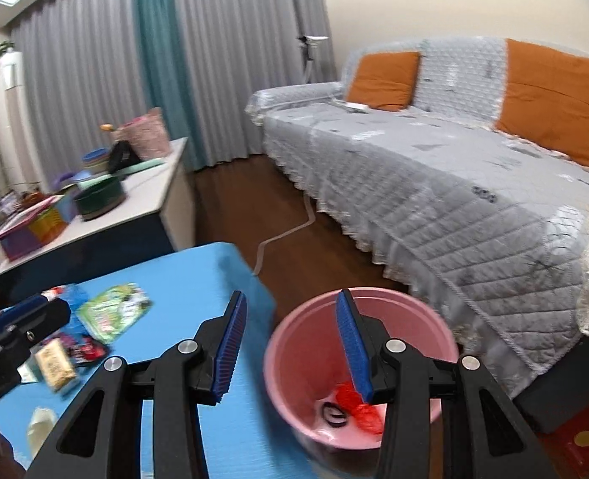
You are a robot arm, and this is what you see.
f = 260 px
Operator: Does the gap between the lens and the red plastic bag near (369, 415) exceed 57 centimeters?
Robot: no
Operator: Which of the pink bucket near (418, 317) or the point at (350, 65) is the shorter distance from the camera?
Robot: The pink bucket near (418, 317), by the look of it.
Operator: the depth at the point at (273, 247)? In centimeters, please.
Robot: It's about 103 centimeters away.
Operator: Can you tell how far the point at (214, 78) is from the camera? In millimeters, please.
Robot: It's about 1817 millimeters away.
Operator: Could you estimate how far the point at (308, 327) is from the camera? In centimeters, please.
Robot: About 38 centimeters from the camera.
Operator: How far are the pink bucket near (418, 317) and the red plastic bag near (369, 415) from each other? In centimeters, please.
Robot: Best guess: 21 centimeters.
